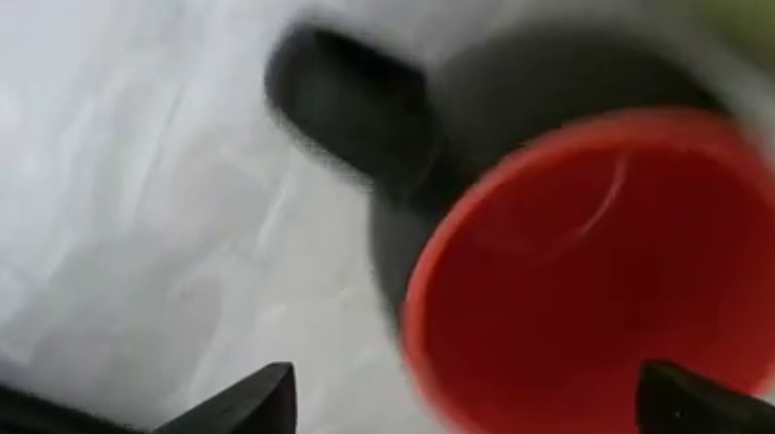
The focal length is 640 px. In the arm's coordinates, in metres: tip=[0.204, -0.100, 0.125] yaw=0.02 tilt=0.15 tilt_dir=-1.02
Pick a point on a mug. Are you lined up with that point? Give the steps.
Mug: at (611, 255)
Going straight down, the gripper lands at: (409, 163)
Error right in the picture ≈ 0.068 m
Error up in the picture ≈ -0.025 m
Picture right, in the arm's axes = (cos(yaw), sin(yaw)) = (cos(0.02), sin(0.02)) = (1.000, 0.020)
Picture up, in the arm's axes = (-sin(yaw), cos(yaw)) = (-0.020, 1.000)
Move = error right × picture right + error up × picture up = 0.068 × (1.000, 0.020) + (-0.025) × (-0.020, 1.000) = (0.069, -0.024) m
New position = tip + move = (0.204, -0.100) + (0.069, -0.024) = (0.273, -0.124) m
Length of the move = √(0.069² + (-0.024)²) = 0.073 m
Lined up (within 0.02 m)? 0.073 ≥ 0.02, so no
